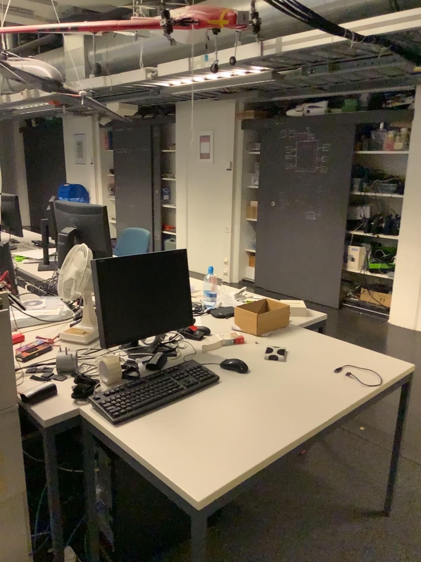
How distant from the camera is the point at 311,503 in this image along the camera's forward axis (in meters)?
2.14

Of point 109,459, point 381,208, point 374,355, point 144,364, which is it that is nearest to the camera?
point 109,459

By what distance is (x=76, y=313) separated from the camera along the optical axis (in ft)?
7.16

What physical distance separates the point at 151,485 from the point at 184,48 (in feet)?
6.13

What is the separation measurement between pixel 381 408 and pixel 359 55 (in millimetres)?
2196

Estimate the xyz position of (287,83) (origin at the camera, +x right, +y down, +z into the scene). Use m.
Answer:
(0.58, -1.44, 3.50)

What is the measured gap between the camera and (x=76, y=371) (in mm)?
1733

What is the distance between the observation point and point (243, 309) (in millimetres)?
2312

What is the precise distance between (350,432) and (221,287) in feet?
3.70

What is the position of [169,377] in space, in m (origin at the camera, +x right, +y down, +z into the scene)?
(-0.15, 0.37, 1.69)

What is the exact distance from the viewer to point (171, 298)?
199 cm

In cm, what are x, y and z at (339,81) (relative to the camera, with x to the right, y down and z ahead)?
(93, -138, 332)

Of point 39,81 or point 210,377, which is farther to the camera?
point 39,81

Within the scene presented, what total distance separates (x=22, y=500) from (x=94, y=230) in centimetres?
165

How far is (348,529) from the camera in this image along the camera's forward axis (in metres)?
2.00

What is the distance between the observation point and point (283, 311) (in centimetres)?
232

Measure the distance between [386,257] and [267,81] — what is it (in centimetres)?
217

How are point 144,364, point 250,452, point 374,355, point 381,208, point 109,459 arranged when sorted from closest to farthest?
point 250,452, point 109,459, point 144,364, point 374,355, point 381,208

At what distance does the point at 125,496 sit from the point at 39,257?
7.63ft

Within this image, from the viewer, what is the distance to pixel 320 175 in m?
4.97

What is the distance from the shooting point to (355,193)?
4.70 metres

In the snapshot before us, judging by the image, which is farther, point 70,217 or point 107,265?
point 70,217

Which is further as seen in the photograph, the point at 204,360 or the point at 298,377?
the point at 204,360
